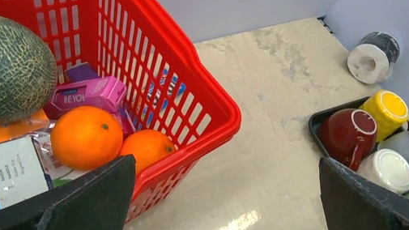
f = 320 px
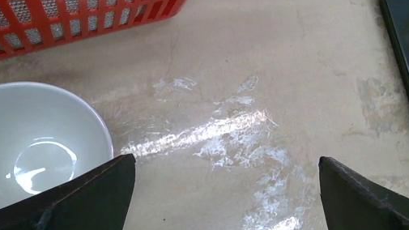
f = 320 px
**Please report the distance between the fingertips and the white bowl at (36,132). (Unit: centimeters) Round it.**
21

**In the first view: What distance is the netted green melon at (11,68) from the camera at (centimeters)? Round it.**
32

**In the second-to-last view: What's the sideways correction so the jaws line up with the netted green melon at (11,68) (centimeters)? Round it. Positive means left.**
+23

